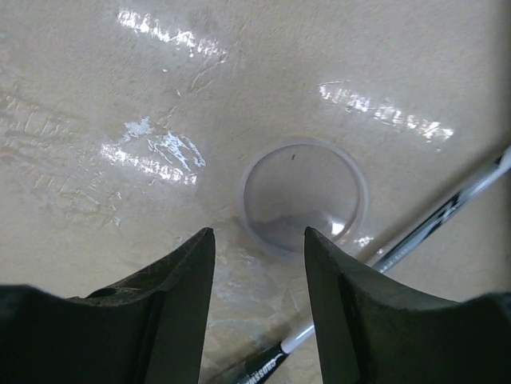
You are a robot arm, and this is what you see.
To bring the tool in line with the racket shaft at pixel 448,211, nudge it right.
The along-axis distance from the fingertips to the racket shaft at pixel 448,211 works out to 9 mm.
